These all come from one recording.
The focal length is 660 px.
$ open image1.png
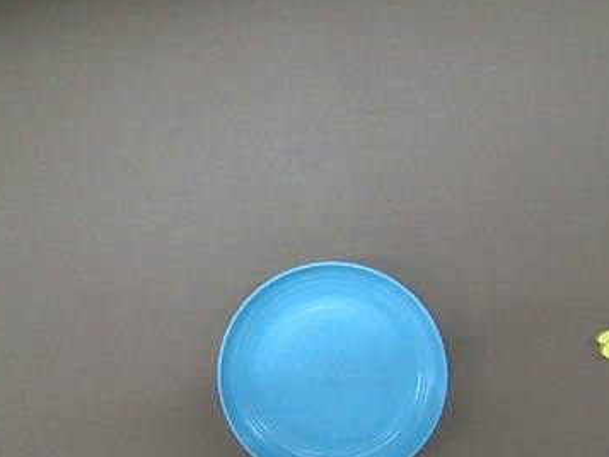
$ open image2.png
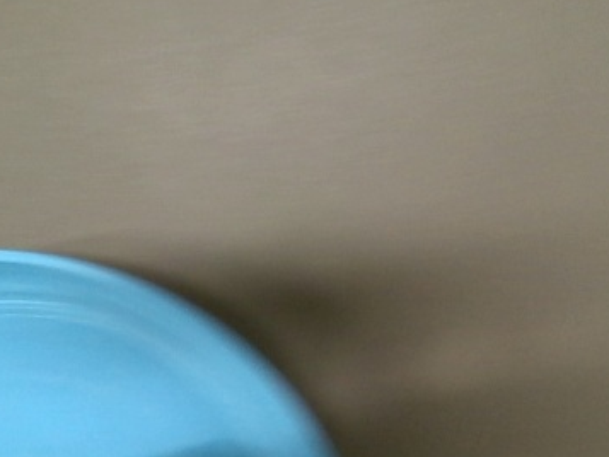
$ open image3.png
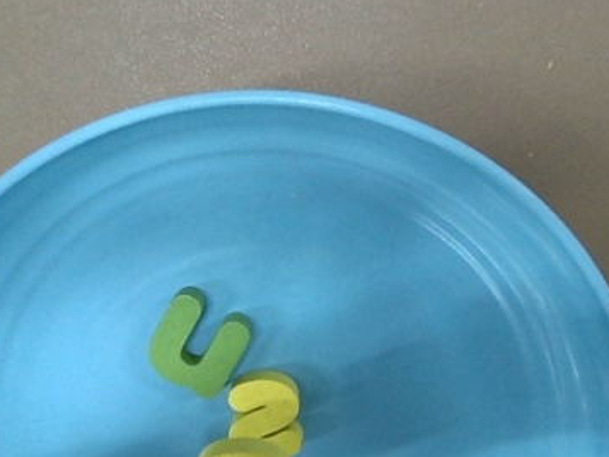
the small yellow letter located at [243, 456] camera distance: 5.6 inches
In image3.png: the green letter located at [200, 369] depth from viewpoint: 6.9 inches
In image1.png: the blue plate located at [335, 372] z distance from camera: 22.9 inches
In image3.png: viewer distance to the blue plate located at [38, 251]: 6.5 inches
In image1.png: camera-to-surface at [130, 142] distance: 23.3 inches
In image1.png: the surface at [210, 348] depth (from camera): 23.1 inches
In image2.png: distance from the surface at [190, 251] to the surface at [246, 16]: 2.8 inches
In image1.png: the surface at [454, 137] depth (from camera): 23.3 inches
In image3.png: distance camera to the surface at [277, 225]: 6.8 inches
